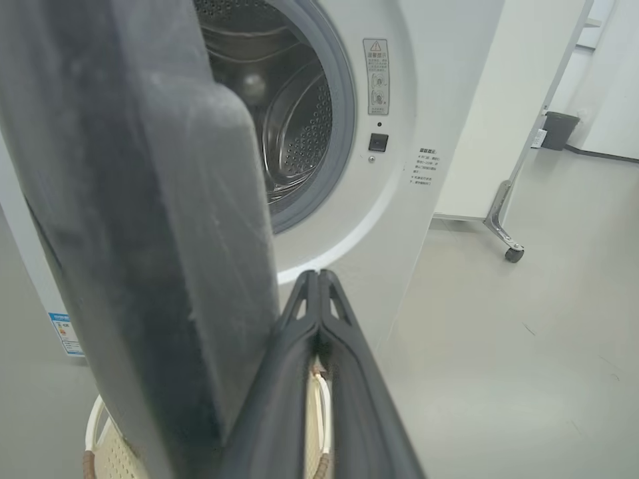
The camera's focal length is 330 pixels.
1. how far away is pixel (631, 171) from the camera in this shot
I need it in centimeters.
From where the picture was taken, pixel (631, 171) is about 254.9 cm away.
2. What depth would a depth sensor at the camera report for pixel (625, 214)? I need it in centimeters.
The camera depth at pixel (625, 214) is 165.4 cm.
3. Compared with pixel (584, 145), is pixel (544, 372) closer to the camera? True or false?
true
